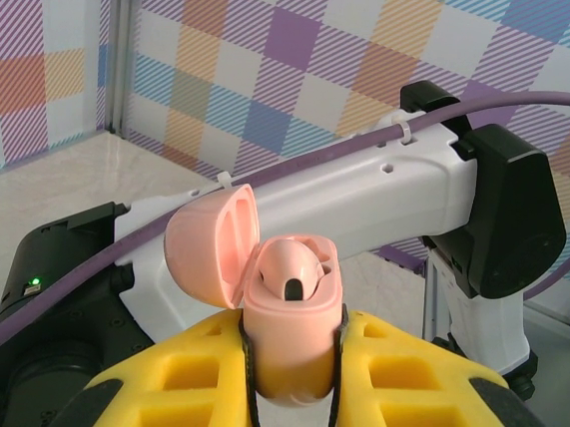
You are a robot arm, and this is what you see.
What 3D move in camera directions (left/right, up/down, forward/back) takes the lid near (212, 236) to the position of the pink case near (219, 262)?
right 0.1 centimetres / down 0.6 centimetres / forward 0.0 centimetres
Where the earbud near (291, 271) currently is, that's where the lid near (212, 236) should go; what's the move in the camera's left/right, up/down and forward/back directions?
right 1.8 centimetres / down 0.6 centimetres / back 0.9 centimetres
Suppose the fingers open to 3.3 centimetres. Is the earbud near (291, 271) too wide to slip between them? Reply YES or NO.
NO
